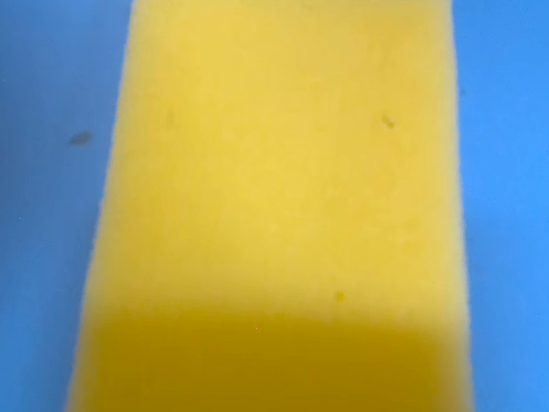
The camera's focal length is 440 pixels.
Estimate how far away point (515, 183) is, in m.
0.12
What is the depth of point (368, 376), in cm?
7.8
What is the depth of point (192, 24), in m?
0.10
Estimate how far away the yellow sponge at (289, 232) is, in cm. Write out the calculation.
Real size ≈ 7.0 cm
Opposite edges: (100, 214), (463, 250)
Apparent size = √((463 − 100)² + (250 − 214)²) = 365 px
Distance = focal length × real size ÷ apparent size = 440 × 7.0 ÷ 365 = 8.4 cm
